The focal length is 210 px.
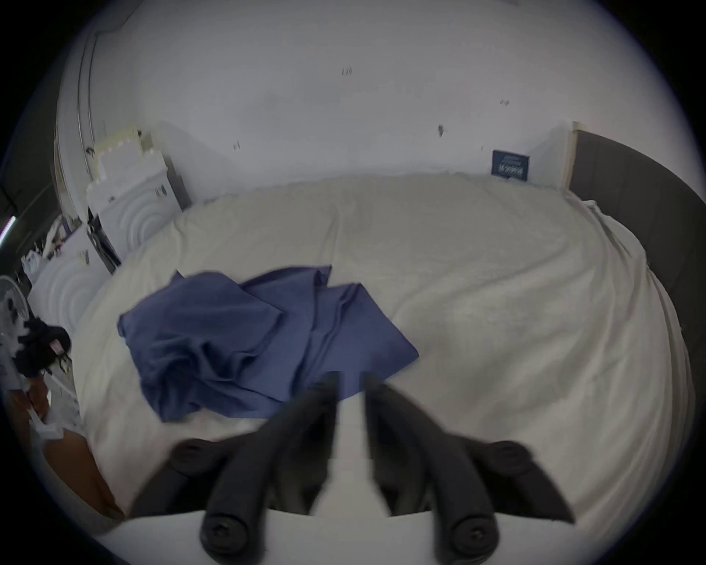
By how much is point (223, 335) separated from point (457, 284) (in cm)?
30.1

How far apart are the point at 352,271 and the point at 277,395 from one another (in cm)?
18.8

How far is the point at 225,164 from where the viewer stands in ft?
3.01

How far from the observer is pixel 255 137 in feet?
2.58

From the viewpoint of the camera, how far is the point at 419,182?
1.903ft

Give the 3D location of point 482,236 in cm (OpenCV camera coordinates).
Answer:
(22.9, -8.2, 31.9)

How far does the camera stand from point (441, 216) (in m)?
0.39

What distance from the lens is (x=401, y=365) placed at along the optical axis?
0.19m

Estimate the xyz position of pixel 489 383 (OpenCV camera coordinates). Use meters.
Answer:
(0.127, 0.094, 0.154)

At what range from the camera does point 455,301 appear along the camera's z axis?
0.752ft

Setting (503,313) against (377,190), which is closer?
(503,313)

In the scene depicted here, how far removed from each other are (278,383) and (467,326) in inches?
8.01

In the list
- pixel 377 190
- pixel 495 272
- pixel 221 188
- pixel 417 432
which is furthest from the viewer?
pixel 221 188

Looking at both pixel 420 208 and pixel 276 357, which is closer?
pixel 276 357

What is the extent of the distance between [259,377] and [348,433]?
0.11 metres

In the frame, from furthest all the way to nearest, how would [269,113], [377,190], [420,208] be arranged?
1. [269,113]
2. [377,190]
3. [420,208]

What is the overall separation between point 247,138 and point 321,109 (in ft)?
1.37

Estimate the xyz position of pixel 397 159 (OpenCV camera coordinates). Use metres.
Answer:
(0.180, -0.503, 0.747)

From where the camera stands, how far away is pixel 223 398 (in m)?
0.17

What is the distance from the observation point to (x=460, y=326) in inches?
8.05

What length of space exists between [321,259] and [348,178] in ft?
1.74

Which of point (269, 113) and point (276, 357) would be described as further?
point (269, 113)

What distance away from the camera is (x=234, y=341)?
21.4cm
